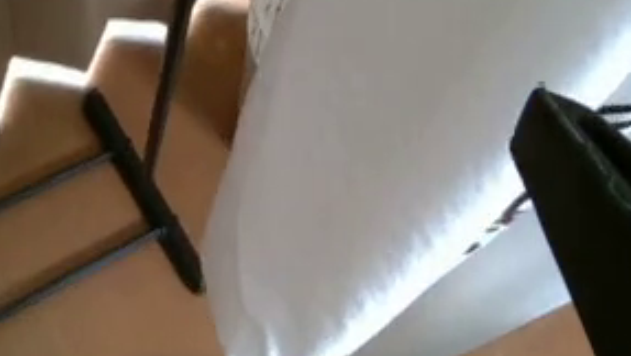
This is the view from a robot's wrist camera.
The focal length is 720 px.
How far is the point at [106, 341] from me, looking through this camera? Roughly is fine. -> about 45 in
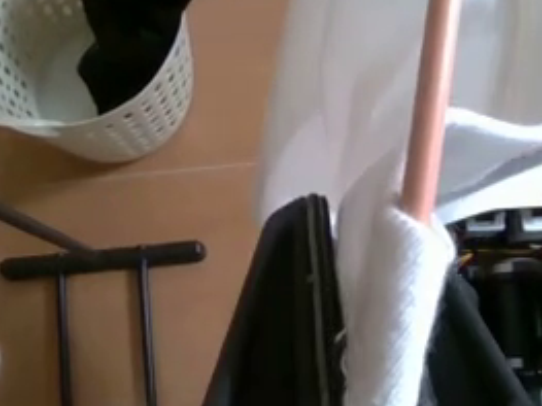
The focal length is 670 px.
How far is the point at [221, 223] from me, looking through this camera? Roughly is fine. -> about 55 in
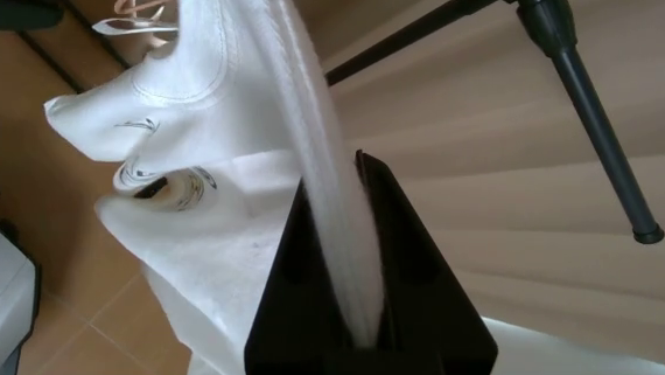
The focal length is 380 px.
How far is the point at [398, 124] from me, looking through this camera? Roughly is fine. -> about 39 in
